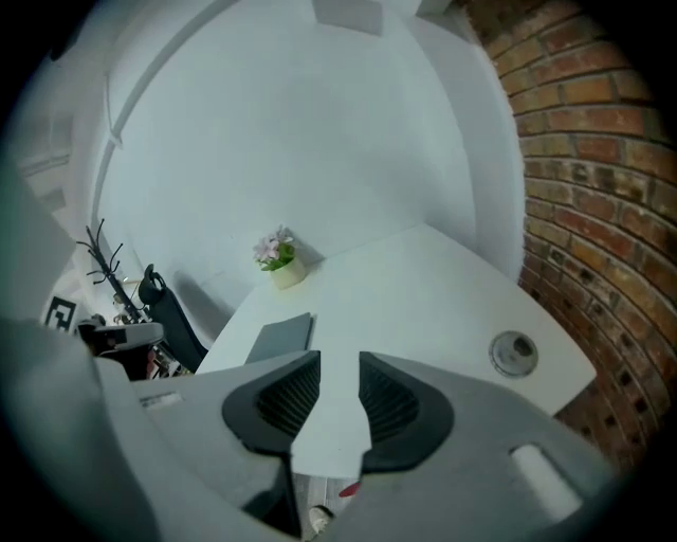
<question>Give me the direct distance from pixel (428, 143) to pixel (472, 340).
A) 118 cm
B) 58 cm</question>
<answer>B) 58 cm</answer>
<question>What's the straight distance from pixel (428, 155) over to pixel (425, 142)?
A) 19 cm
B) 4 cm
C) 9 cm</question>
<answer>B) 4 cm</answer>
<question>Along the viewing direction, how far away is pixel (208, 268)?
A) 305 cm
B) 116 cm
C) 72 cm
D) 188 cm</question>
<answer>C) 72 cm</answer>
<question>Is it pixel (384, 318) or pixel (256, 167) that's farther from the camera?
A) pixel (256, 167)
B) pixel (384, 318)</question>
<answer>A) pixel (256, 167)</answer>
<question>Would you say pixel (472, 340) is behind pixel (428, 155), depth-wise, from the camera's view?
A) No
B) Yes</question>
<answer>A) No</answer>
